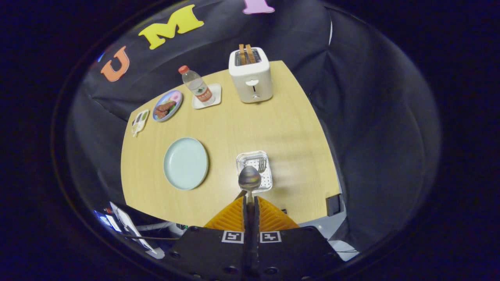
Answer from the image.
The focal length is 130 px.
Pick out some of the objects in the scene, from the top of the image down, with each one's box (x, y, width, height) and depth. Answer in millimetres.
white toaster: [229, 47, 44, 56], 324 mm
plastic bottle: [178, 66, 37, 39], 331 mm
small white tray: [192, 84, 29, 25], 508 mm
blue plate: [152, 90, 31, 32], 525 mm
brown meat: [155, 101, 21, 11], 486 mm
light green plate: [163, 137, 45, 53], 401 mm

